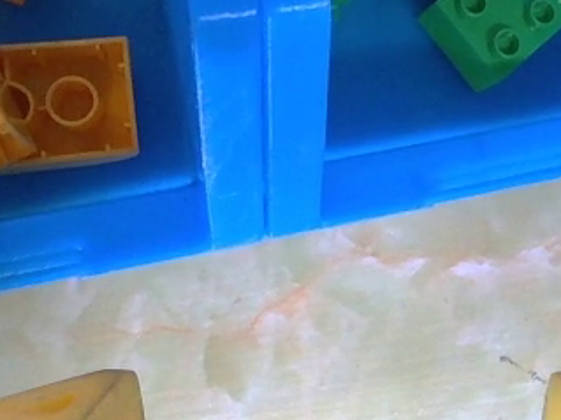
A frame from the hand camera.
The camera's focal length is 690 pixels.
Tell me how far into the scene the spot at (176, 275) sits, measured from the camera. 8.3 in
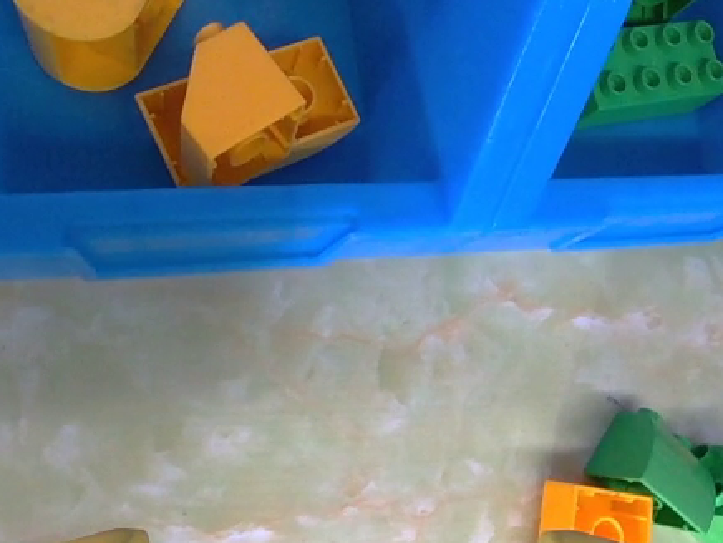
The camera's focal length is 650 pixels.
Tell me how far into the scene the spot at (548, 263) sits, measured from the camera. 10.2 in
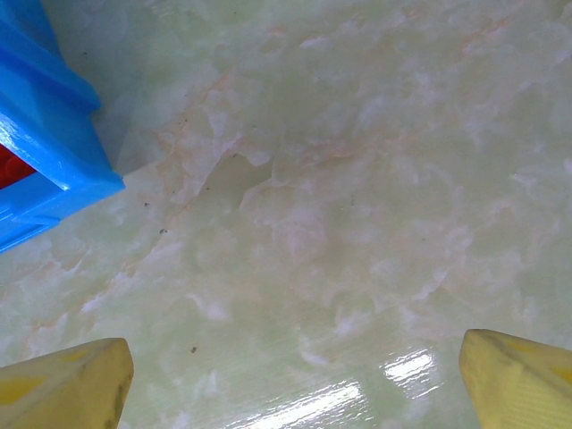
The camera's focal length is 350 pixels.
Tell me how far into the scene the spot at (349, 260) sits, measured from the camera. 7.9 in
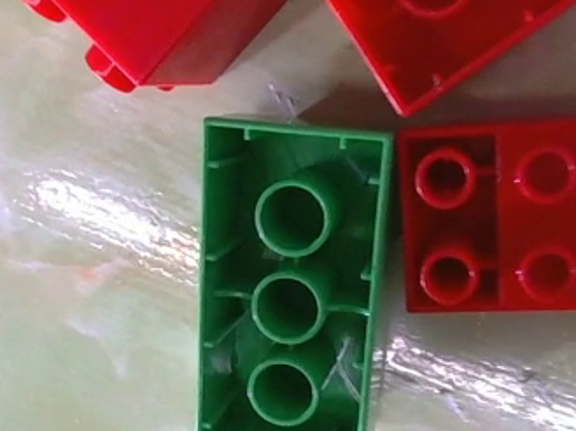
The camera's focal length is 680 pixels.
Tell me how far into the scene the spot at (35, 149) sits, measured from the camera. 5.9 in
